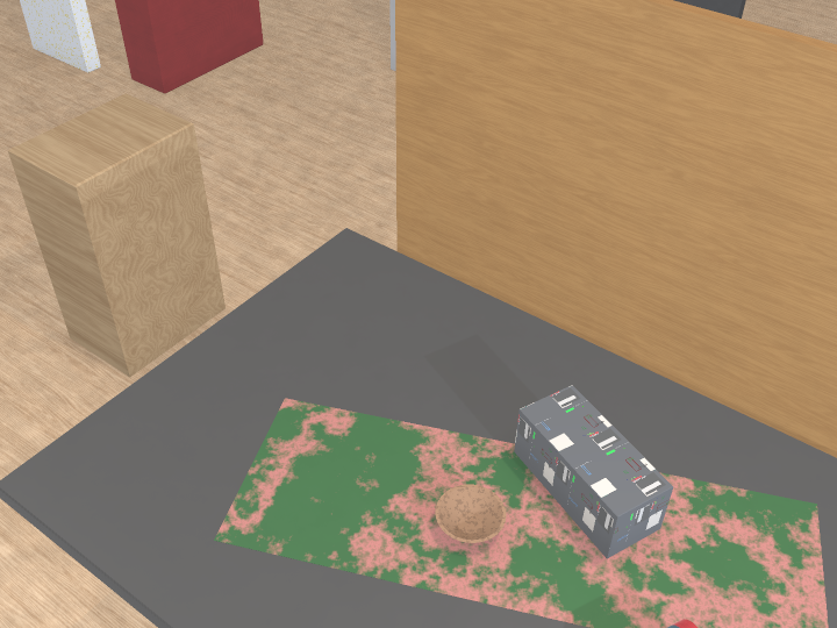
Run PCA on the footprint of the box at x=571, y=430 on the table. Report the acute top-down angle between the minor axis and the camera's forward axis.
About 59 deg
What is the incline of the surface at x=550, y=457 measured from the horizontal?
About 90 deg
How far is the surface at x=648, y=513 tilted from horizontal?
About 90 deg
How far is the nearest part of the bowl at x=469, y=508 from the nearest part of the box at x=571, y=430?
About 0.067 meters
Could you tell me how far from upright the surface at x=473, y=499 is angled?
About 51 deg
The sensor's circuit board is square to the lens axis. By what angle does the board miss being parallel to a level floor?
About 48 deg
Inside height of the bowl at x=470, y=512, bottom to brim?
About 0.019 meters
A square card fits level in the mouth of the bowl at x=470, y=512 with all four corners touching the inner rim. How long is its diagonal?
About 0.074 meters
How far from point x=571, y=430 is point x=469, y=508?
About 0.151 meters
